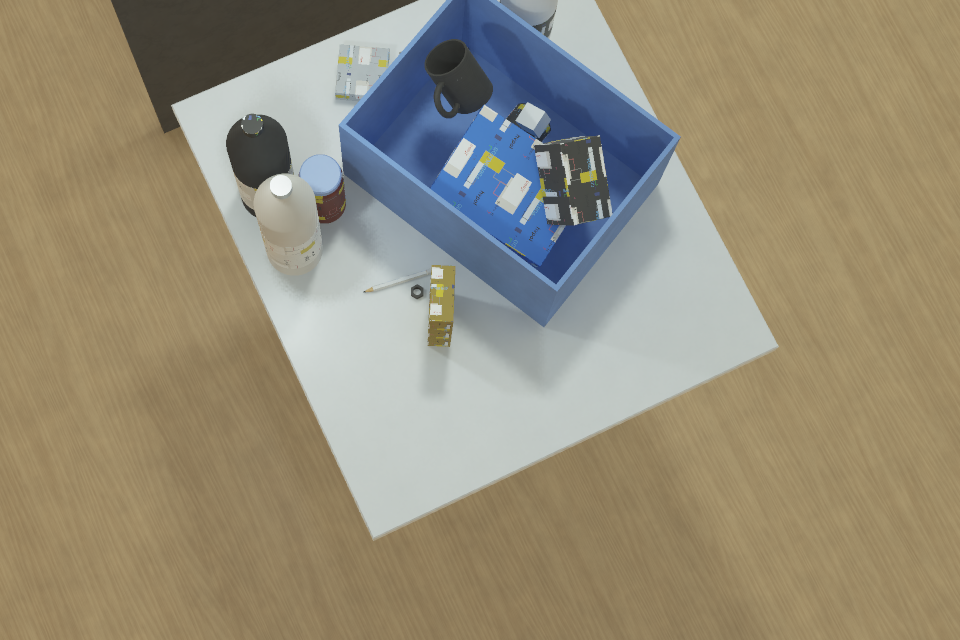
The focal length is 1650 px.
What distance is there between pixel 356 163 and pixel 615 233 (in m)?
0.413

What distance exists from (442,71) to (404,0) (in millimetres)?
1072

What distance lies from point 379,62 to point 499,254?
43.5cm

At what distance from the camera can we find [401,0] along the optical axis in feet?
11.449

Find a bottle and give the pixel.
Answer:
[257,154]

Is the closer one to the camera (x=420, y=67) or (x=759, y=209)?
(x=420, y=67)

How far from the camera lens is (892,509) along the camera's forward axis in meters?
3.449

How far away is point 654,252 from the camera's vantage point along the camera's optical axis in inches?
102.27

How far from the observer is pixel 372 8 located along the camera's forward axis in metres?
3.459

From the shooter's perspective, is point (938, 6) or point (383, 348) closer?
point (383, 348)

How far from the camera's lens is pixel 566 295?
99.43 inches

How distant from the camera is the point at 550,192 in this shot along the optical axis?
2.420 m

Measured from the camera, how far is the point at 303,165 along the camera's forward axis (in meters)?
2.448

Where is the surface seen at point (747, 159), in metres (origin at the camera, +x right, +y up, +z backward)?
(0.587, 0.352, -3.619)

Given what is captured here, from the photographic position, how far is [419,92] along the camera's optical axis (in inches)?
103.91

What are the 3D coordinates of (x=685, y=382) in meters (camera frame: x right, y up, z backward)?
(0.318, -0.097, -2.550)

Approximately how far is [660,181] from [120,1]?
103.5 centimetres

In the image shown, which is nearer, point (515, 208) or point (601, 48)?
point (515, 208)

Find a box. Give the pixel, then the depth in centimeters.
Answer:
(441, 305), 239.4 centimeters
